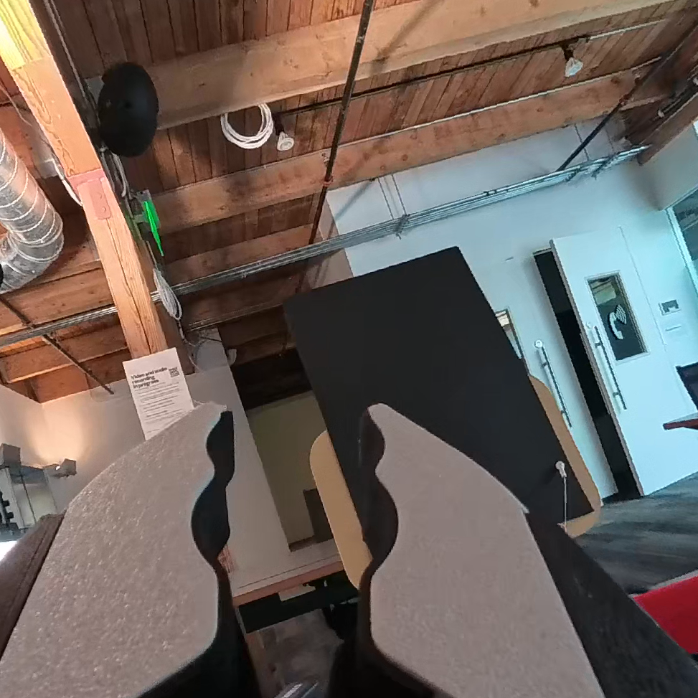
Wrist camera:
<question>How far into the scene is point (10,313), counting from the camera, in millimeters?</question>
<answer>4740 mm, roughly.</answer>
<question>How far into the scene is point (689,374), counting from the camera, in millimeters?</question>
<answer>3240 mm, roughly.</answer>
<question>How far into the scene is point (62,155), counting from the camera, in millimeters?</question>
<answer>2863 mm, roughly.</answer>
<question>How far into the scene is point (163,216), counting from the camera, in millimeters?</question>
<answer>4533 mm, roughly.</answer>
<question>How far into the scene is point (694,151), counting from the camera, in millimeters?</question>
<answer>5648 mm, roughly.</answer>
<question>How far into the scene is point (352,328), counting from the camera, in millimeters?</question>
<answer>864 mm, roughly.</answer>
